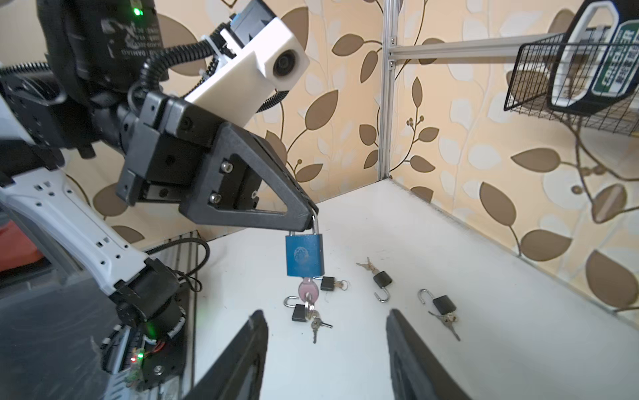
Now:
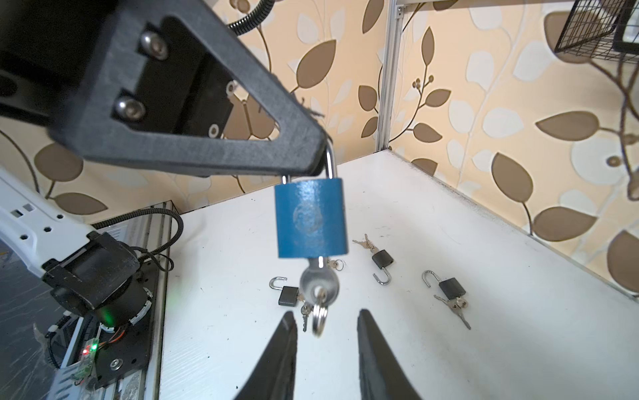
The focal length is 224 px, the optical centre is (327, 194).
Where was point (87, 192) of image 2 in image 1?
[129, 225]
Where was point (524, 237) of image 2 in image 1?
[512, 258]
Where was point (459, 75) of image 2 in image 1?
[445, 116]
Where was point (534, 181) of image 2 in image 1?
[516, 207]
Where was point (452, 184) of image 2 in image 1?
[447, 210]
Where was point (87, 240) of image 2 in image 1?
[144, 264]
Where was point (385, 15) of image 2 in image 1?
[379, 67]
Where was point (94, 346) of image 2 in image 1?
[140, 355]
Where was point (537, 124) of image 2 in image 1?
[512, 158]
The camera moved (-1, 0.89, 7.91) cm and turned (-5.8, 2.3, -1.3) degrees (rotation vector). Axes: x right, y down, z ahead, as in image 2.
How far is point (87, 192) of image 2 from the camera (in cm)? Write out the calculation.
Same point in image 1: (129, 225)
Lens distortion: small
Without the rotation = (129, 225) rotated by (5.8, -2.3, 1.3) degrees = (114, 198)
Disparity in x = 114 − 87 = 27 px
Pixels from centre = 114 − 327 = -213 px
Depth = (focal length × move right − pixels from centre × move ahead) / disparity = (224 × (-1) − (-213) × 7.91) / 27 = (-224 − (-1684.83)) / 27 = 1460.83 / 27 = 54.1 cm
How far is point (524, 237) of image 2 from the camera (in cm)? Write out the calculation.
Same point in image 1: (512, 258)
Lens distortion: small
Without the rotation = (512, 258) rotated by (5.8, -2.3, 1.3) degrees = (492, 236)
Disparity in x = 492 − 524 = -32 px
Pixels from centre = 492 − 327 = 165 px
Depth = (focal length × move right − pixels from centre × move ahead) / disparity = (224 × (-1) − 165 × 7.91) / (-32) = (-224 − 1305.15) / (-32) = -1529.15 / (-32) = 47.8 cm
